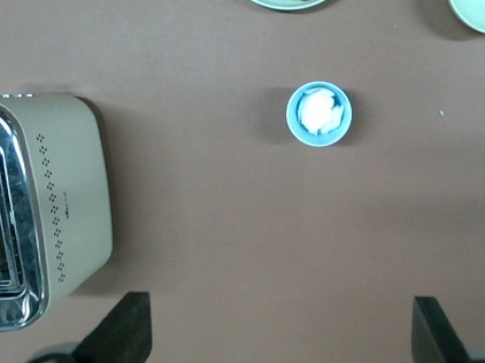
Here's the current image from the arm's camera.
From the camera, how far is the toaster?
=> 457 millimetres.
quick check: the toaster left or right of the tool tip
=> Left.
